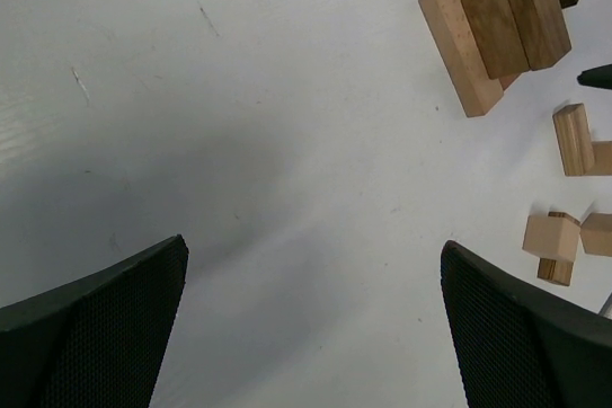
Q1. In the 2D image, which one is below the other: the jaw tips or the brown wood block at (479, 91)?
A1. the jaw tips

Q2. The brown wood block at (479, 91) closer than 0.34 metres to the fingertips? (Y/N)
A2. Y

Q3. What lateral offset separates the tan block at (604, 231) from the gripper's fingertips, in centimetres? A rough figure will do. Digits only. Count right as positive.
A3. +26

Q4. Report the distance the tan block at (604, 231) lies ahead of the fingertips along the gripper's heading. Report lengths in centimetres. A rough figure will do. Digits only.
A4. 15

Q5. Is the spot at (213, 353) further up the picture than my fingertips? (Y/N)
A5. N

